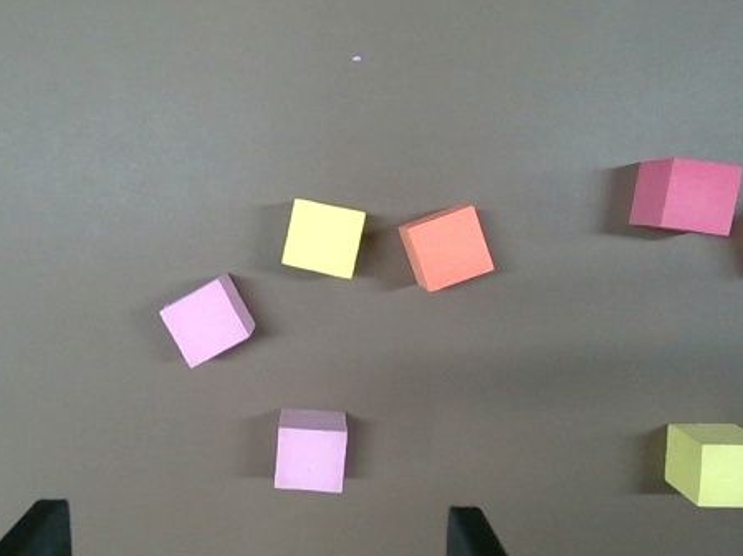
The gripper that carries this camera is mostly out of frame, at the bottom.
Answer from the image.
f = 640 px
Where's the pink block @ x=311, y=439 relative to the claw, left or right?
right
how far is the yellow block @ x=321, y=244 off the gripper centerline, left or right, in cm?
right 2.9 centimetres
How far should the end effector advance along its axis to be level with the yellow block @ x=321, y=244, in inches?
16.1 inches
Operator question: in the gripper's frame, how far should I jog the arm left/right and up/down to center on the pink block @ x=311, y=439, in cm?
right 2.1 centimetres; down 10.5 centimetres
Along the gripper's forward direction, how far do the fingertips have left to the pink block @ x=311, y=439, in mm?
415 millimetres
